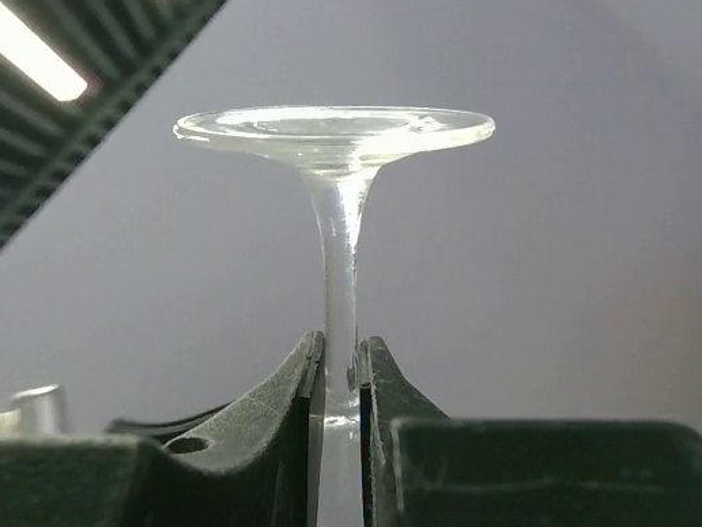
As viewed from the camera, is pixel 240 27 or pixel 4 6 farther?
pixel 4 6

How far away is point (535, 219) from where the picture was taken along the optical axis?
64.8 cm

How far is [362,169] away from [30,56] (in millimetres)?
2771

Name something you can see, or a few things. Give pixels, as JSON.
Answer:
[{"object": "stem", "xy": [339, 256]}]

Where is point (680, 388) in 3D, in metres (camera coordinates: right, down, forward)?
(0.423, 0.160, 0.664)

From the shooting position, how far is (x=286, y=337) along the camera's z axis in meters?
0.65

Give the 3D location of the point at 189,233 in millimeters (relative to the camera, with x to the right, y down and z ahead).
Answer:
(-192, -35, 644)

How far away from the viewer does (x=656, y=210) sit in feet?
2.14

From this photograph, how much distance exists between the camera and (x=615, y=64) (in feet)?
2.11

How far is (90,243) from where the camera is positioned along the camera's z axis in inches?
25.34

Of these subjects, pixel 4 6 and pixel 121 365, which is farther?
pixel 4 6

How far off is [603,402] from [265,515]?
697 millimetres

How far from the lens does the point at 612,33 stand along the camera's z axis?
2.105 feet

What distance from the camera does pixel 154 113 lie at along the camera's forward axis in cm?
64.3

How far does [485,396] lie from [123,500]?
66.4 centimetres

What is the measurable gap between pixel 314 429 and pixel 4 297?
26.28 inches

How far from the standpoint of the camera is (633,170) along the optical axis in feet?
2.13
